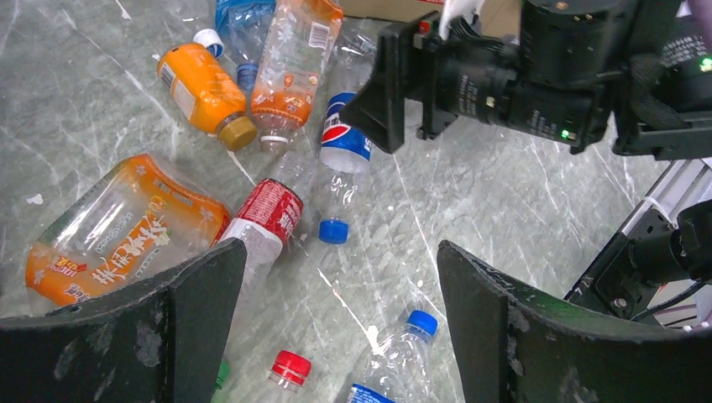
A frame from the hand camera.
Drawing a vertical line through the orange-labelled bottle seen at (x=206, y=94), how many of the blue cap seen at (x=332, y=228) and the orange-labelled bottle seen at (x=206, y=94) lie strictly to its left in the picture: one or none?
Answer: none
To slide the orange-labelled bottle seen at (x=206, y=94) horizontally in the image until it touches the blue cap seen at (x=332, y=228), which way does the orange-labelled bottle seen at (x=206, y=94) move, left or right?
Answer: right
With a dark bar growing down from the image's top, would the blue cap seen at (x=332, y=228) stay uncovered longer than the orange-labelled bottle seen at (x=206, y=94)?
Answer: yes
